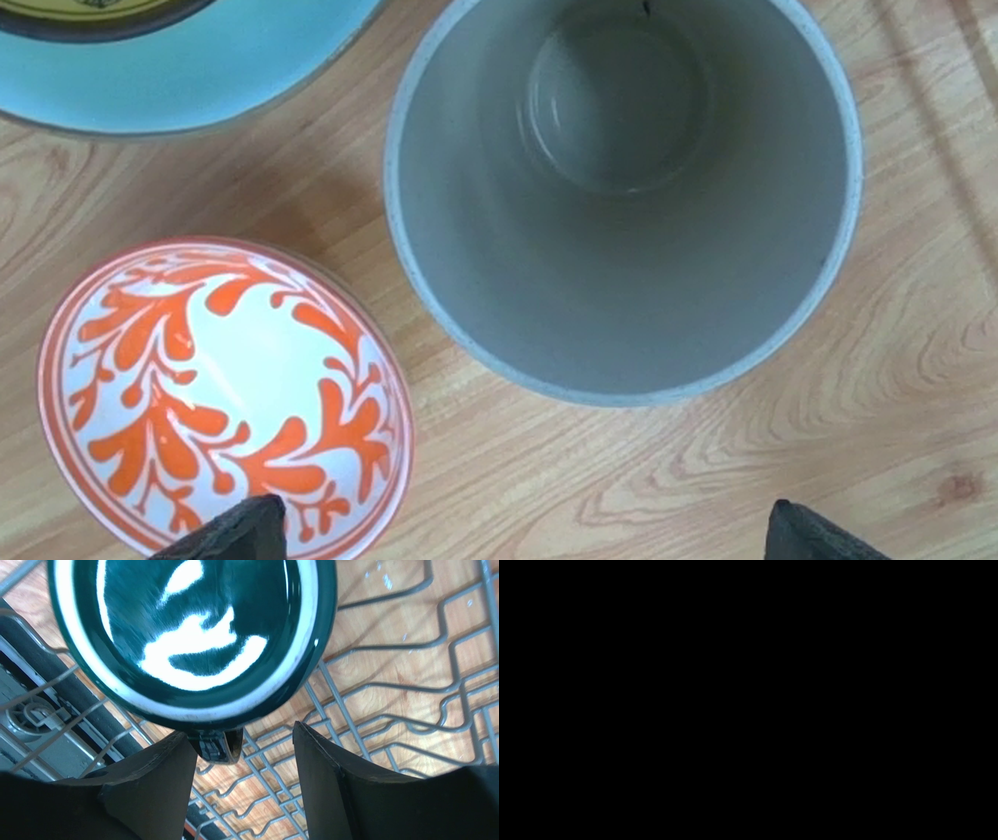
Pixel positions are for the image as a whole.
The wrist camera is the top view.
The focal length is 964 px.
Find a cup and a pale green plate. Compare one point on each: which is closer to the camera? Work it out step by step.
Cup: at (624, 153), depth ≈ 29.8 cm
Pale green plate: at (237, 58), depth ≈ 25.8 cm
Compare the depths: 25.8 < 29.8
Closer: pale green plate
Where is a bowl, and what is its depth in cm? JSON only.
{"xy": [227, 405], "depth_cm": 33.1}
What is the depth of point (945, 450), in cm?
33.1
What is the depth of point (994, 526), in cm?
34.1
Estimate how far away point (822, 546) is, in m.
0.120
